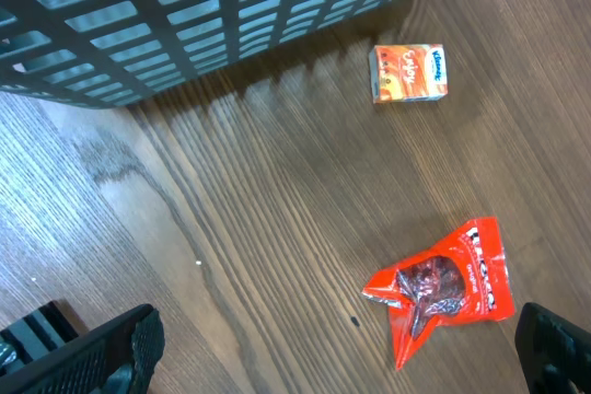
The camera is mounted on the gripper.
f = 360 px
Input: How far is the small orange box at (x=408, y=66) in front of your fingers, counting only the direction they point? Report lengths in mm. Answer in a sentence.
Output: The along-axis distance from the fingertips to the small orange box at (x=408, y=66) works out to 297 millimeters.
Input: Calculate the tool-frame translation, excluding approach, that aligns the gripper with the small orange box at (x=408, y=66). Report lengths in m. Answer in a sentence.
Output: The alignment correction needed for the small orange box at (x=408, y=66) in the end effector's frame is 0.067 meters to the right and 0.035 meters up.
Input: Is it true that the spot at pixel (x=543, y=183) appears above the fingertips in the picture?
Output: Yes.
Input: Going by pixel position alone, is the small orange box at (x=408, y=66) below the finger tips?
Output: No.
